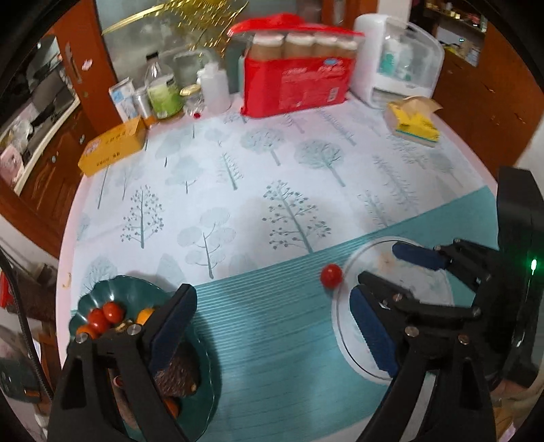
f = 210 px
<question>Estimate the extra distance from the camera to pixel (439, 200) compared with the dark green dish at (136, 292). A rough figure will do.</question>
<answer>About 9 centimeters.</answer>
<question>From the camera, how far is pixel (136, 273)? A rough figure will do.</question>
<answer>About 25 centimeters.</answer>
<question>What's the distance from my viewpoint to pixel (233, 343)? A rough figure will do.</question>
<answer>About 21 centimeters.</answer>
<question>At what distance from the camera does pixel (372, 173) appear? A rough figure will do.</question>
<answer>About 33 centimeters.</answer>
